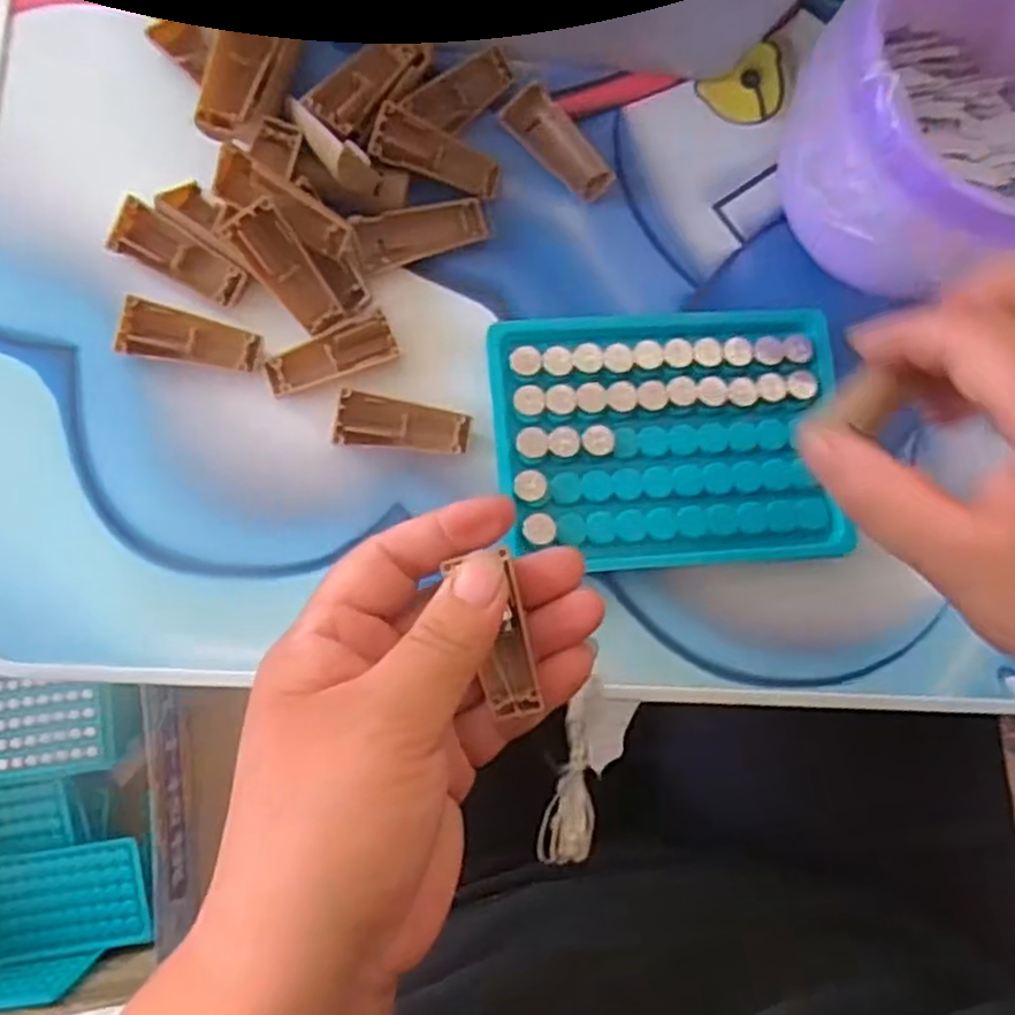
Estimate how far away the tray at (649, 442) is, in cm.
31.1
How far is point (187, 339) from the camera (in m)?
0.30
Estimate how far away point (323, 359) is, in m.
0.31
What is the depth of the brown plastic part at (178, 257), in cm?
30.7
